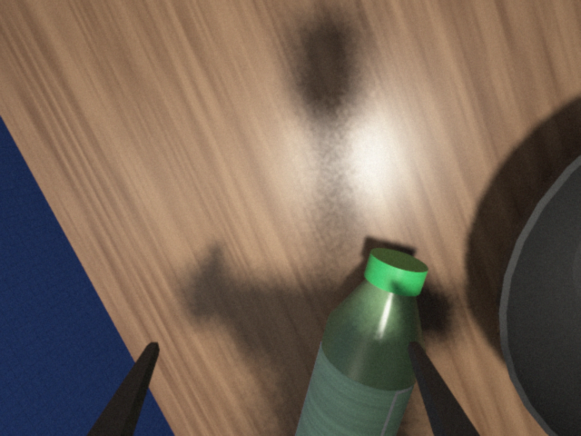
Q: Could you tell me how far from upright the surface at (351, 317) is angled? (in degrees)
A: 32
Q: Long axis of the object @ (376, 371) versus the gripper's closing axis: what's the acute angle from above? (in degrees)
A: 78
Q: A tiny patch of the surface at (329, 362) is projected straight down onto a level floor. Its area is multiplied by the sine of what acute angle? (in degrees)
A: 37
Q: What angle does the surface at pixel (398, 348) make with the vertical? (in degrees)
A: 58
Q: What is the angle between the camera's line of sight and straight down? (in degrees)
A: 16
